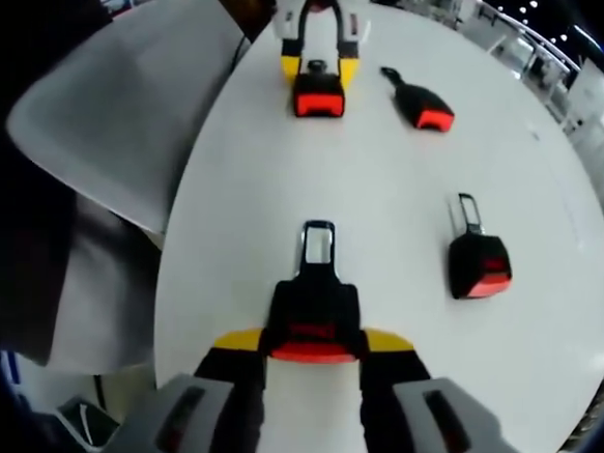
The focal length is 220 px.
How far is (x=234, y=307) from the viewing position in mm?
134

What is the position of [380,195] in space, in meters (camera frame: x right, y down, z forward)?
(0.063, -0.025, 0.166)

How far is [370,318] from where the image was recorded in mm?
129

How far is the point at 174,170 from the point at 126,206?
2.97 inches

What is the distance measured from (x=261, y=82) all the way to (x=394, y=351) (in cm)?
31.2

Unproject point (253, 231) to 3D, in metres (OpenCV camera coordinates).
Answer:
(-0.035, 0.004, 0.156)

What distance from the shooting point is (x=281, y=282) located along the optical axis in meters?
0.128

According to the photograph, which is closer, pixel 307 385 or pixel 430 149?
pixel 307 385

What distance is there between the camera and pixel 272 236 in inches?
6.06

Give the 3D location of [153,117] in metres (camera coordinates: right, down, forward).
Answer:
(-0.148, -0.110, 0.162)

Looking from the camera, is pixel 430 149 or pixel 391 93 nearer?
pixel 430 149

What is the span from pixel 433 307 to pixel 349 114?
199 mm

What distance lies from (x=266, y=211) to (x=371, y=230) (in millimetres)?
78

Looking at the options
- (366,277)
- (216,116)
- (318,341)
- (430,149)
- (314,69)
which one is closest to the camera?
(318,341)

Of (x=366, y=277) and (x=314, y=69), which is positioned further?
(x=314, y=69)

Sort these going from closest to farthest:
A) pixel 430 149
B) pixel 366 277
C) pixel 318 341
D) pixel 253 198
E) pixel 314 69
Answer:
1. pixel 318 341
2. pixel 366 277
3. pixel 253 198
4. pixel 430 149
5. pixel 314 69

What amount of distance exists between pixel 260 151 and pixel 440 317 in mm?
201

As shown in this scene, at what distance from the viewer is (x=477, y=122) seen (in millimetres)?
219

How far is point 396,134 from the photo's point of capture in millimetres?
196

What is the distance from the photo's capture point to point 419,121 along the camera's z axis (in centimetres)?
18.8

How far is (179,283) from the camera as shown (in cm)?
14.1

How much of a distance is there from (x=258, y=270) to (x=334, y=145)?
12.6 cm

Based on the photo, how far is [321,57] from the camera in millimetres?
279
